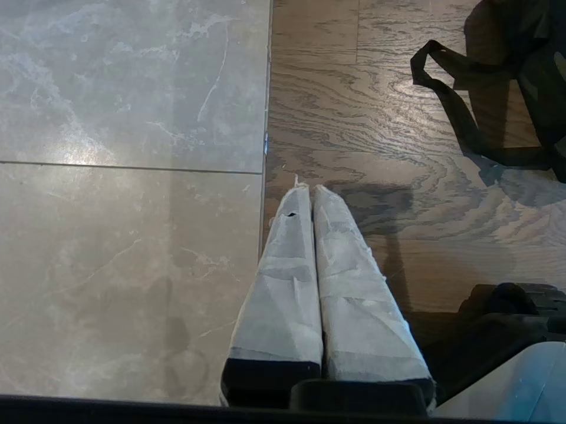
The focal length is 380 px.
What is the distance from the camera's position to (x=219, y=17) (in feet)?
1.79

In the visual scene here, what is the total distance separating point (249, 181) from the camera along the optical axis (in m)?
0.55

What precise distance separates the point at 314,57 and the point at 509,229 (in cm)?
38.0

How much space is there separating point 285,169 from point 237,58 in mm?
175

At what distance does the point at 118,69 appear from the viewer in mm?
550

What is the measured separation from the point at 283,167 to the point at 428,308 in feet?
0.99

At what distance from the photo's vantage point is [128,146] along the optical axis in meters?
0.55

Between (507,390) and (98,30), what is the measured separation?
0.66 m

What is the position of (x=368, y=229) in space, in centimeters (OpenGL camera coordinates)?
(13.0, -2.7, -55.6)

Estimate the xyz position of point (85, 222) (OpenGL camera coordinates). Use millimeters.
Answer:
(-292, -16, -556)

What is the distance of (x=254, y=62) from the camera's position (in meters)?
0.55

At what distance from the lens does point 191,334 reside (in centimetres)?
56.0

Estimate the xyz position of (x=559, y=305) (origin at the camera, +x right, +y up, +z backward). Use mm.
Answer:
(329, -112, -444)

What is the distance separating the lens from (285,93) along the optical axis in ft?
1.81

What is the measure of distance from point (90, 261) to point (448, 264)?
534mm

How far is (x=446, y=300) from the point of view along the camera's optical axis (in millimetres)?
560

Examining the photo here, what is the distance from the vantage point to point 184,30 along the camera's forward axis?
0.55m

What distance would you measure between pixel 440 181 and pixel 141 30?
49.0 centimetres
